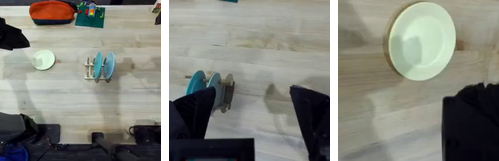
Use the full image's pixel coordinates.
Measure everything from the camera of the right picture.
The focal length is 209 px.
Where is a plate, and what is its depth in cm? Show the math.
Location: (422, 40)
Opposite edges: (403, 77), (437, 4)
Size in pixels = sqrt((437 - 403)^2 + (77 - 4)^2) = 81 px
True size: about 11.6 cm
Depth = focal length * true size / size in pixels = 209 * 11.6 / 81 = 29.9 cm
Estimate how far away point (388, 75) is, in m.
0.294
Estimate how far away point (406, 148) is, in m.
0.356
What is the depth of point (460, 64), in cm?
37.5
